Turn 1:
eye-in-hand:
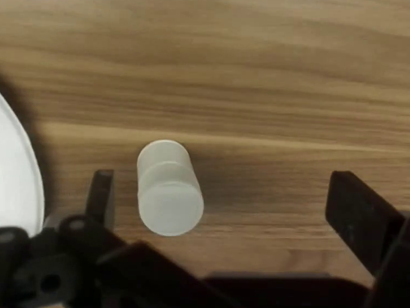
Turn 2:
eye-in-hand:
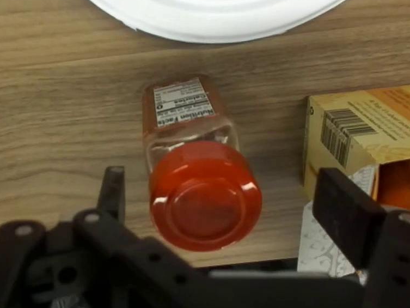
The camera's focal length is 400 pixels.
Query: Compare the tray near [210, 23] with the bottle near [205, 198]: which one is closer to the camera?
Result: bottle
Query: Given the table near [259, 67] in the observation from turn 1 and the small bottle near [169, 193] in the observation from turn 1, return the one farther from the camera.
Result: table
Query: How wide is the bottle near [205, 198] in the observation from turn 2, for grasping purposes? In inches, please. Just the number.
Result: 1.4
